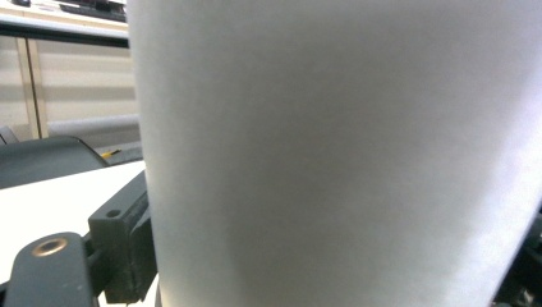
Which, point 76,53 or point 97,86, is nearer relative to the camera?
point 76,53

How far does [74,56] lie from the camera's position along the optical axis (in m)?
1.306

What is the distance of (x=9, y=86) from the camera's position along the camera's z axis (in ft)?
3.863

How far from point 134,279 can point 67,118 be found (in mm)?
1671

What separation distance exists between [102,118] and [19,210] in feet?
4.454

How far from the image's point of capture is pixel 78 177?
430 mm

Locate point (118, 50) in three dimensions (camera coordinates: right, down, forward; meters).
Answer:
(-0.795, -0.536, 1.430)

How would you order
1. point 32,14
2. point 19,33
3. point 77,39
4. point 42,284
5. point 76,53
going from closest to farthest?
point 42,284 < point 19,33 < point 77,39 < point 32,14 < point 76,53

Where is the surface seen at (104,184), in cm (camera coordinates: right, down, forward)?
(-26.0, 4.8, 42.8)

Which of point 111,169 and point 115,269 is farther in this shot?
point 111,169

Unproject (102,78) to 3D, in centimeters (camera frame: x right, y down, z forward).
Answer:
(-87.9, -39.1, 143.7)

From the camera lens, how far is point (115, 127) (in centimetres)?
166.0

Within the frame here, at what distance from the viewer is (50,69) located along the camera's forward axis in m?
1.263

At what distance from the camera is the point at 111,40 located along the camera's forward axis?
3.390ft

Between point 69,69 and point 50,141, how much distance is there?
0.629 m

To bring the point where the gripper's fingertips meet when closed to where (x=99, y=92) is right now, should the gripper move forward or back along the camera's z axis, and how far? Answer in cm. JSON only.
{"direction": "forward", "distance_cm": 134.0}

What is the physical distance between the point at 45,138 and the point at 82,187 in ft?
2.151

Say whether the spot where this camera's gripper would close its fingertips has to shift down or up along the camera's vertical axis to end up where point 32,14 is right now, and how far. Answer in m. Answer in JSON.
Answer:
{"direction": "up", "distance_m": 0.556}

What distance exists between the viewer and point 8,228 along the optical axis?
1.061 ft

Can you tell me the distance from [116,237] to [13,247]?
0.345 m

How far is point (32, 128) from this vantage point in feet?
4.276

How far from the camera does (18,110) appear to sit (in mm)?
1235

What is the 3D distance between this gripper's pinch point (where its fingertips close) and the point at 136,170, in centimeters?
44.2

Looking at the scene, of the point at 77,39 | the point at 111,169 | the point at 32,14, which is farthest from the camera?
the point at 32,14

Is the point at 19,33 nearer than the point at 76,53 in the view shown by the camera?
Yes

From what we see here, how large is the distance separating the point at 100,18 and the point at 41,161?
3.146ft

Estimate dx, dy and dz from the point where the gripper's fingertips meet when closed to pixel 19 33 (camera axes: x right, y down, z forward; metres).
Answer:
(-0.779, -0.374, 0.731)
